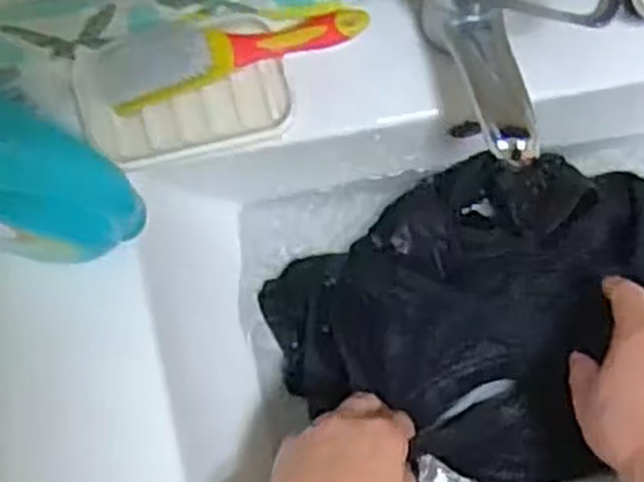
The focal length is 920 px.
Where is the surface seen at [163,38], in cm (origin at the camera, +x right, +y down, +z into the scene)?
(-9.9, -12.8, 63.8)

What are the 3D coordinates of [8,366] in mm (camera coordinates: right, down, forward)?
(-194, 81, 613)

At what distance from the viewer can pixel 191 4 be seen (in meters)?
0.342

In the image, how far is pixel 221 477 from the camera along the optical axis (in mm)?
624

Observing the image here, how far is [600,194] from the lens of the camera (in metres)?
0.707

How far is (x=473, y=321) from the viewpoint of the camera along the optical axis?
0.681 meters

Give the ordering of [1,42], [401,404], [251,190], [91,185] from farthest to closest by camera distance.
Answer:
[251,190] → [401,404] → [91,185] → [1,42]

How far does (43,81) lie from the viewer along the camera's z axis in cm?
62.8

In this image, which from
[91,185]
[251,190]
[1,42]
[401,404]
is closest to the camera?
[1,42]

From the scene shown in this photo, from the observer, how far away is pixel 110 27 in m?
0.345

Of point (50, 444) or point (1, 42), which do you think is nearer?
point (1, 42)

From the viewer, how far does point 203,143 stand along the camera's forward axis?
62.5 cm

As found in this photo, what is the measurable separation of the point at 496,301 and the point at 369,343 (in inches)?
3.97

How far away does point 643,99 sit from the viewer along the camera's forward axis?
0.729 meters

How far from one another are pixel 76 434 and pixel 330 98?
0.278m

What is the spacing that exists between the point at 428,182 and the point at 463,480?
22.9 cm

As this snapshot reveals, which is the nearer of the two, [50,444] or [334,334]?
[50,444]

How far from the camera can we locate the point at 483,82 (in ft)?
1.912

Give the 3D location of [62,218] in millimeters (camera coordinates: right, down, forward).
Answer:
(-146, -11, 564)

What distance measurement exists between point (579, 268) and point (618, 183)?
80 millimetres

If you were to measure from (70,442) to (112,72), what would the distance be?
9.40 inches

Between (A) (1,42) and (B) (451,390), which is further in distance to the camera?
(B) (451,390)

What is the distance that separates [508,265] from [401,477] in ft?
0.716
